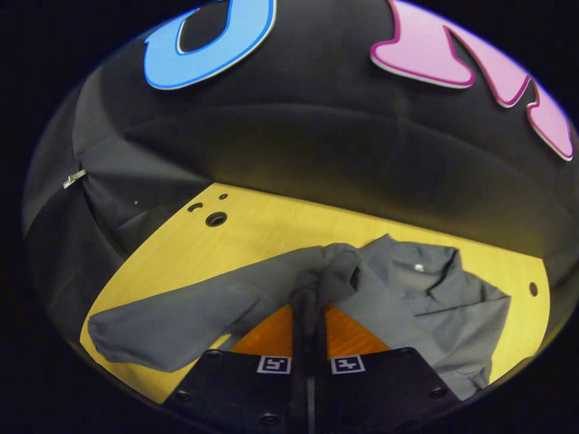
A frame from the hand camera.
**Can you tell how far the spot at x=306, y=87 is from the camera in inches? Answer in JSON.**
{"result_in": 7.4}

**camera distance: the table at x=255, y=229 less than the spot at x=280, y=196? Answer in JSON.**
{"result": true}

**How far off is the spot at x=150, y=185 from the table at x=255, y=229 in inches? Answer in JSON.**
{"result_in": 16.7}

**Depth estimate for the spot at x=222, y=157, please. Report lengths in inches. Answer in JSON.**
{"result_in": 15.6}

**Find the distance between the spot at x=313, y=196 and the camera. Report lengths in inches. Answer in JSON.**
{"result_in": 16.4}

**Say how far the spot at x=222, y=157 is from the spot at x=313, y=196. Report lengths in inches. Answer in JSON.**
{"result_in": 8.9}

